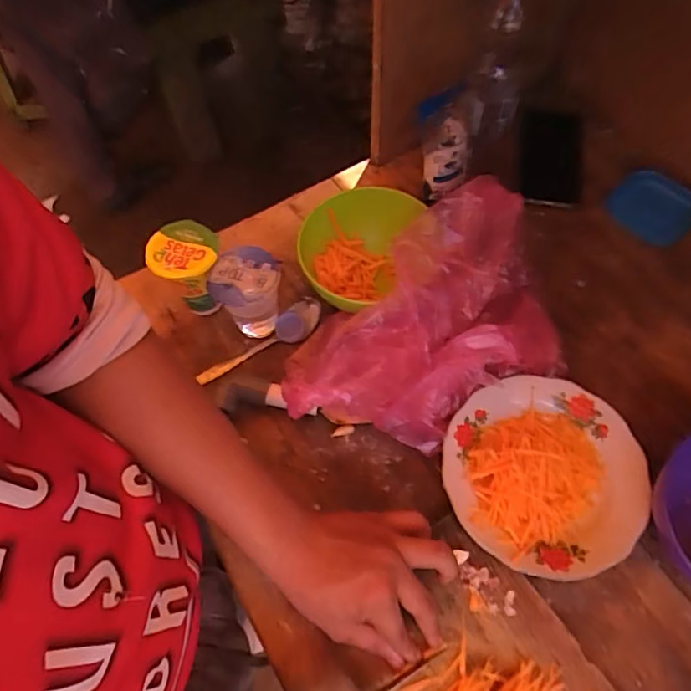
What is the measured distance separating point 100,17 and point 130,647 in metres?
1.247

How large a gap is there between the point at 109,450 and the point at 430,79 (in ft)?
1.784

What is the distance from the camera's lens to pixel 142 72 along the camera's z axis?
1300mm

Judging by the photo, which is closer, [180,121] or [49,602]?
[49,602]

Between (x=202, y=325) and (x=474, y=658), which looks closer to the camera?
(x=474, y=658)

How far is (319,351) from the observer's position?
0.560 m

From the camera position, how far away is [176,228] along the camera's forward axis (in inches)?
21.56

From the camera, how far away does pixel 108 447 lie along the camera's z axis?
0.346 metres

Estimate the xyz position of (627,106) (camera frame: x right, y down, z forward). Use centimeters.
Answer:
(36.6, -31.0, 69.8)

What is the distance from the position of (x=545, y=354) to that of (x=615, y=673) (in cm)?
27.8

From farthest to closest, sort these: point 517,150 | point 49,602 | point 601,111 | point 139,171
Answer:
1. point 139,171
2. point 517,150
3. point 601,111
4. point 49,602

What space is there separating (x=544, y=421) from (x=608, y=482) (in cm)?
7.8

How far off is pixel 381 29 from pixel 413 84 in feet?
0.284

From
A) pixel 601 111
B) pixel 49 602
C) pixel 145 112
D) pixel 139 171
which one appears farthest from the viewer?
pixel 139 171

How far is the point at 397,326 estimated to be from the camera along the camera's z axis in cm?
52.8

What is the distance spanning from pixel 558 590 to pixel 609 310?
29.8 cm

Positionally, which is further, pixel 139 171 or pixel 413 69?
pixel 139 171

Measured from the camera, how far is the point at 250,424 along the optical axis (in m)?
0.550

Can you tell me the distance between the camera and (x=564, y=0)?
0.608 meters

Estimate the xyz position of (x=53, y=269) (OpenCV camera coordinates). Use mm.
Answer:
(-159, -41, 293)

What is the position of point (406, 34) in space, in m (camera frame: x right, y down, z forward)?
(0.066, -0.335, 0.579)

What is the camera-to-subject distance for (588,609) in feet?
1.510

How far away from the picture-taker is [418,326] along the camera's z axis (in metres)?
0.494
